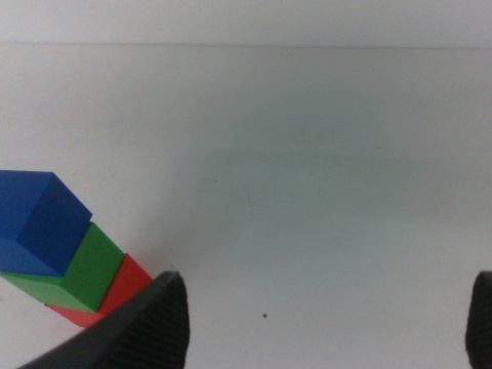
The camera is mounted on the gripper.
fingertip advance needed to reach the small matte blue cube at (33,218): 15 cm.
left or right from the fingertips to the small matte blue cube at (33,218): Left.
